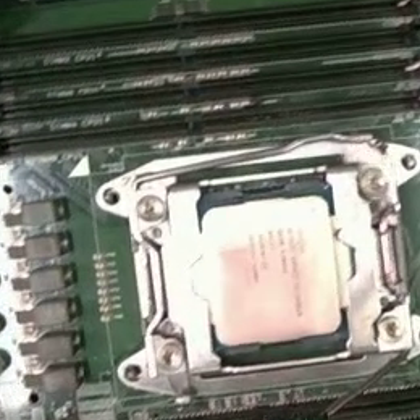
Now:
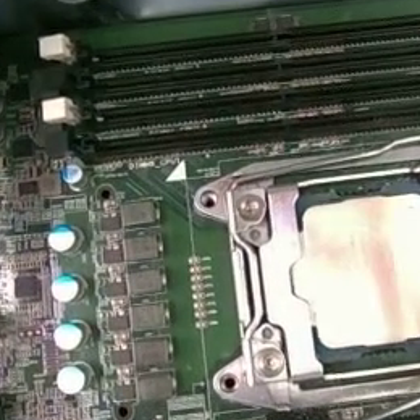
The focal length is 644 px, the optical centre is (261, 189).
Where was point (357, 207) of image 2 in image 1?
[259, 209]
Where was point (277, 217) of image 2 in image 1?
[177, 217]
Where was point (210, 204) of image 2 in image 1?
[113, 201]
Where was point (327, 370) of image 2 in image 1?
[225, 363]
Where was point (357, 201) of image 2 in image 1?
[259, 202]
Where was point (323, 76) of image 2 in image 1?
[231, 66]
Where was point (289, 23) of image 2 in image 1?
[196, 7]
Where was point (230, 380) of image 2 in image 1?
[134, 370]
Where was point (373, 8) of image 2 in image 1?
out of view
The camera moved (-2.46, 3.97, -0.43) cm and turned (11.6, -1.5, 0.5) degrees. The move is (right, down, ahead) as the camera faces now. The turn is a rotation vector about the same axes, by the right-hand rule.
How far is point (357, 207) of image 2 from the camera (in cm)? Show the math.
Same point in image 1: (259, 209)
Lens distortion: small
Corrected for the turn = (259, 209) rotated by (-11.6, 1.5, -0.5) degrees = (277, 342)
Disparity in y = 342 - 207 = 135 px
Pixels from centre = 342 - 189 = 153 px
Depth = (focal length × move down - pixels from centre × move ahead) / disparity = (644 × 3.97 - 153 × (-0.43)) / 135 = (2556.68 - (-65.79)) / 135 = 2622.47 / 135 = 19.4 cm
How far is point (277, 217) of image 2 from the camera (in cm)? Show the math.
Same point in image 1: (177, 217)
Lens distortion: small
Corrected for the turn = (177, 217) rotated by (-11.6, 1.5, -0.5) degrees = (193, 351)
Disparity in y = 351 - 217 = 134 px
Pixels from centre = 351 - 189 = 162 px
Depth = (focal length × move down - pixels from centre × move ahead) / disparity = (644 × 3.97 - 162 × (-0.43)) / 134 = (2556.68 - (-69.66)) / 134 = 2626.34 / 134 = 19.6 cm
